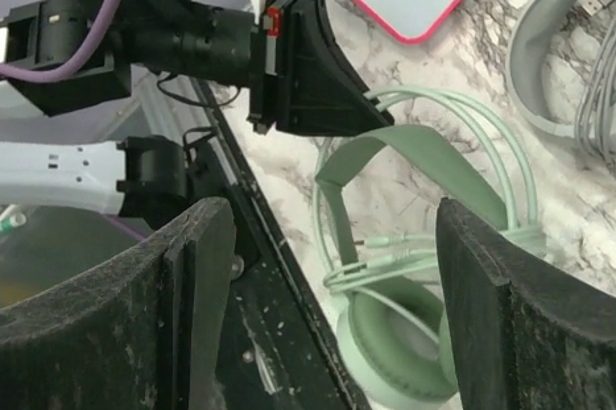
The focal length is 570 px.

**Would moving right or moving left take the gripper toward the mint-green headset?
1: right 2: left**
1

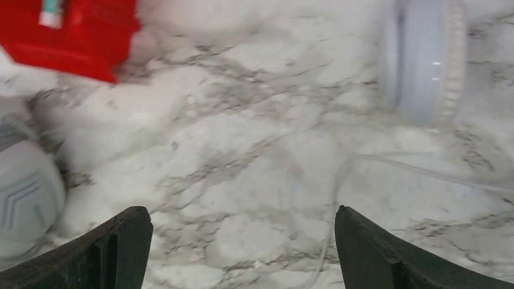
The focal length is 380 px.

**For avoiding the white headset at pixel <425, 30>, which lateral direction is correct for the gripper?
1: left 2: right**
1

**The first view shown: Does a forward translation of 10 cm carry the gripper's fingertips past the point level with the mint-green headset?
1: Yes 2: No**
1

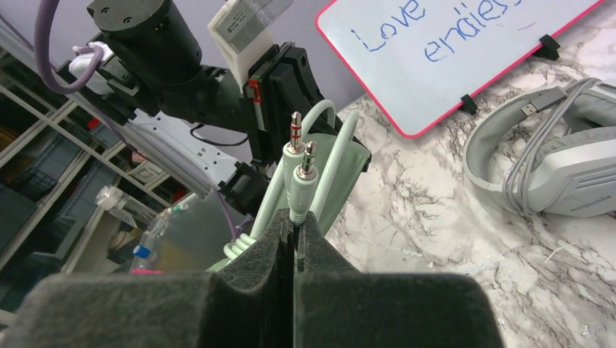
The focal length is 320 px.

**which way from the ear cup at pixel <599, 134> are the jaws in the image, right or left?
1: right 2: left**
2

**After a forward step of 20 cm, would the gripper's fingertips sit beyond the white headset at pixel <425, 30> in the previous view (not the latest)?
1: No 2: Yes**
2

